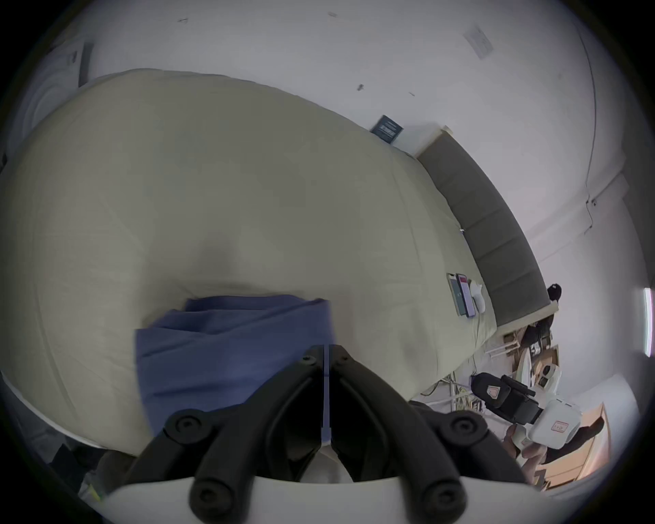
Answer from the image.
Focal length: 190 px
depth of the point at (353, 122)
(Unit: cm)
83.5
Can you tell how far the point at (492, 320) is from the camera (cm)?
62.0
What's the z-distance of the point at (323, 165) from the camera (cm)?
44.5
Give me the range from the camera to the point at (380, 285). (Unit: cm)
36.5
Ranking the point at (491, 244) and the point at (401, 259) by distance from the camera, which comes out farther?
point at (491, 244)
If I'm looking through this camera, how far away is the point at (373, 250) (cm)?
39.7
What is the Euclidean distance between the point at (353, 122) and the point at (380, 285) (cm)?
90.6
